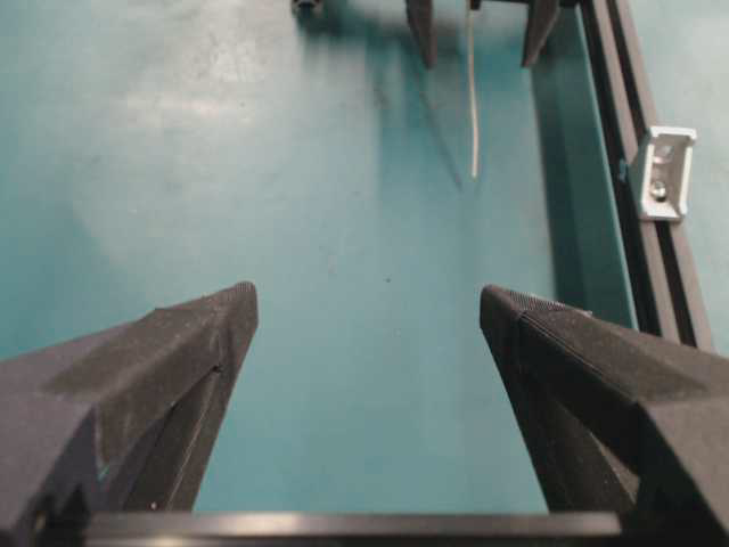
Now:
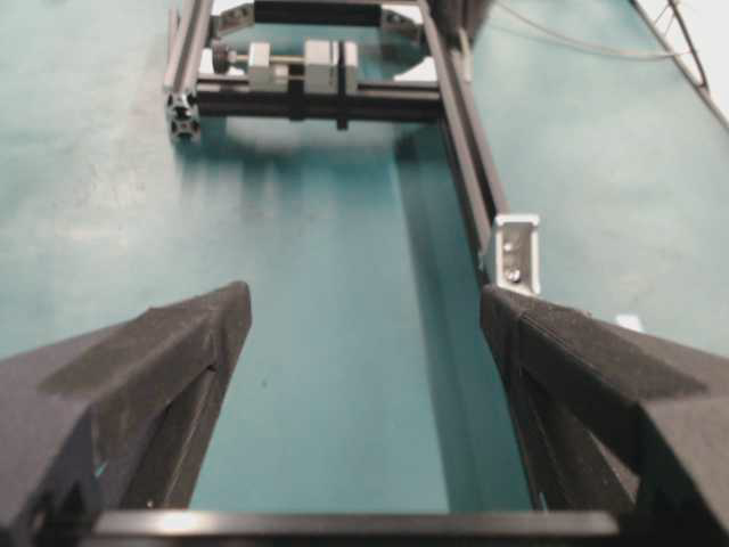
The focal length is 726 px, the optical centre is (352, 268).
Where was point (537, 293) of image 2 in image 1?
[683, 213]
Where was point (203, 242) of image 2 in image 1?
[326, 125]
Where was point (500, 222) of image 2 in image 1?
[655, 133]
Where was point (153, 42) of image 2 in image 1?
out of view
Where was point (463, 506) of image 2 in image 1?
hidden
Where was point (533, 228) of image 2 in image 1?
[689, 142]
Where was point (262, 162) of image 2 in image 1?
[385, 40]
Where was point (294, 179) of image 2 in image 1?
[418, 62]
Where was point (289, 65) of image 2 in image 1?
out of view
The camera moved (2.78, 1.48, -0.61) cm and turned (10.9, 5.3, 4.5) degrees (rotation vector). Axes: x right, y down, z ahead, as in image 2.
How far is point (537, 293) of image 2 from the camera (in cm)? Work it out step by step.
Match in image 1: (683, 213)
Lens distortion: small
Without the rotation = (683, 213) rotated by (-10.9, -5.3, -4.5) degrees = (605, 329)
Shift in x = 605 - 537 = 68 px
Pixels from centre = 605 - 352 = 253 px
Depth = (focal length × move right - pixels from centre × move ahead) / shift = (726 × 2.78 - 253 × (-0.61)) / 68 = (2018.28 - (-154.33)) / 68 = 2172.61 / 68 = 32.0 cm
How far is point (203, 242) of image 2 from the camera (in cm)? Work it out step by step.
Match in image 1: (326, 125)
Lens distortion: small
Without the rotation = (326, 125) rotated by (-10.9, -5.3, -4.5) degrees = (254, 269)
Shift in x = 254 - 203 = 51 px
Pixels from centre = 254 - 352 = -98 px
Depth = (focal length × move right - pixels from centre × move ahead) / shift = (726 × 2.78 - (-98) × (-0.61)) / 51 = (2018.28 - 59.78) / 51 = 1958.5 / 51 = 38.4 cm
